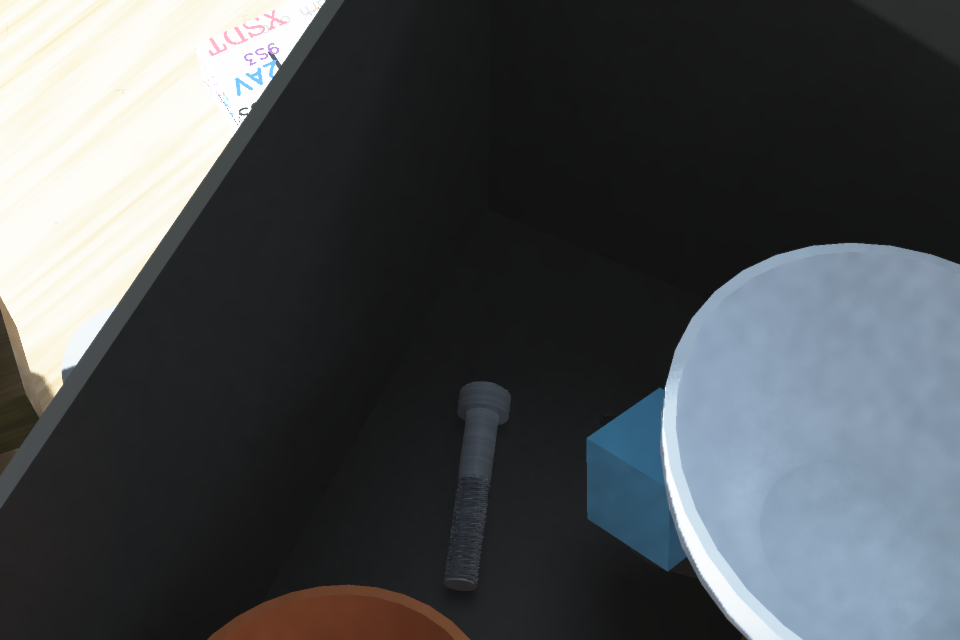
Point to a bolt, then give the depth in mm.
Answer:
(474, 479), 551 mm

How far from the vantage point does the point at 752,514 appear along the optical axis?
418 millimetres

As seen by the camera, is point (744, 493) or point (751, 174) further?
point (751, 174)

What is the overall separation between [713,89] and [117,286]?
0.811 ft

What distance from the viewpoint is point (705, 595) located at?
0.546 m

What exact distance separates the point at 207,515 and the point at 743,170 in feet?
0.684

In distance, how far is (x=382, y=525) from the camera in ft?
1.831

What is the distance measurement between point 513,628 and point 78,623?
7.32 inches

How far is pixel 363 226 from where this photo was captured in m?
0.482

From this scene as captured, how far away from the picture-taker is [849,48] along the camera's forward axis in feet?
1.490

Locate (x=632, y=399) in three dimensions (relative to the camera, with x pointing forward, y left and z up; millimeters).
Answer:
(582, -56, -29)

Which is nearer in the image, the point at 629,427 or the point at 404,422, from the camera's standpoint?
the point at 629,427

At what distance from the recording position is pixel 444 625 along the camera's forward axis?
1.367 ft

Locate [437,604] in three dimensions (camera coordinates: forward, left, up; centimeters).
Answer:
(54.4, 1.5, -9.8)

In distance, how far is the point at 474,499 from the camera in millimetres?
547

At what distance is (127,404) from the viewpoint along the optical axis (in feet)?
1.210

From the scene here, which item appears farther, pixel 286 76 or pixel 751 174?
pixel 751 174

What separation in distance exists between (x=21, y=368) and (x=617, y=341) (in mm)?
215
